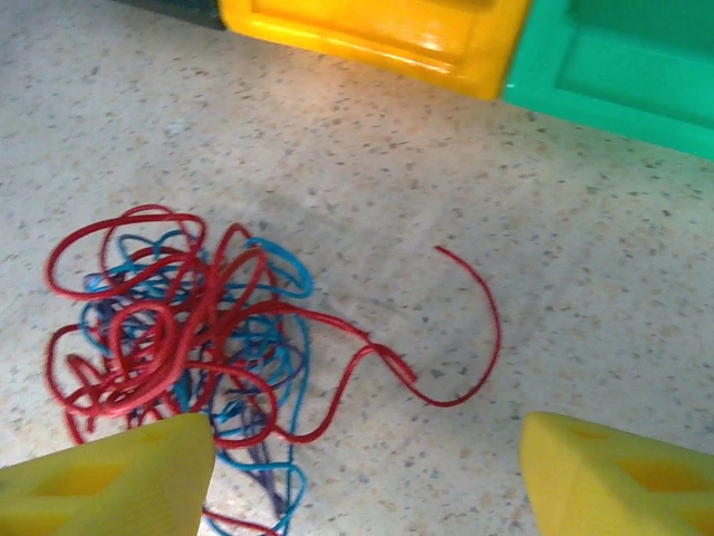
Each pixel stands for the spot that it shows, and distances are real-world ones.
* **measured distance pixel (x=214, y=158) to pixel (x=451, y=390):** 0.15 meters
* **measured distance pixel (x=73, y=104) to pixel (x=266, y=142):** 0.12 meters
* **measured distance pixel (x=250, y=426) to pixel (x=529, y=181):** 0.15 meters
* **pixel (x=327, y=447) range from camera:** 0.17 meters
* **closest to lens, pixel (x=250, y=426) or pixel (x=266, y=142):** Pixel (x=250, y=426)
* **pixel (x=214, y=158) z-depth:** 0.21 meters
* **pixel (x=451, y=390) camera range:** 0.17 meters
* **pixel (x=73, y=104) compared to pixel (x=529, y=181), nearer:** Pixel (x=529, y=181)
